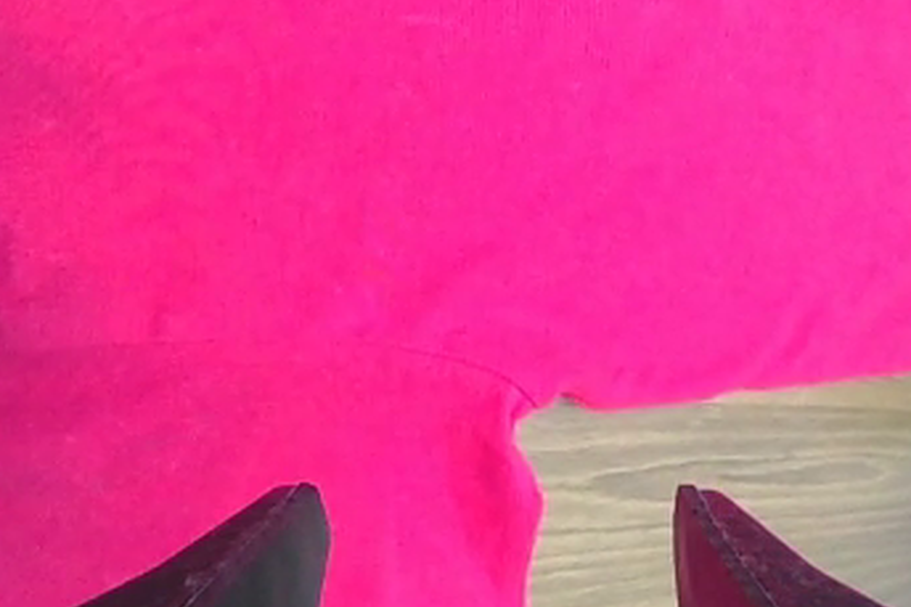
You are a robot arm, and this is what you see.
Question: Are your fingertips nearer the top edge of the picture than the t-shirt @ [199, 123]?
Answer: no

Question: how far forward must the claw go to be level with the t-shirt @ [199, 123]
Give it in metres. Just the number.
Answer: 0.095

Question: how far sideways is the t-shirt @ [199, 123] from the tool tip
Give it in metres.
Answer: left: 0.063

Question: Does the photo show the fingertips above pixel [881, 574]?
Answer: yes

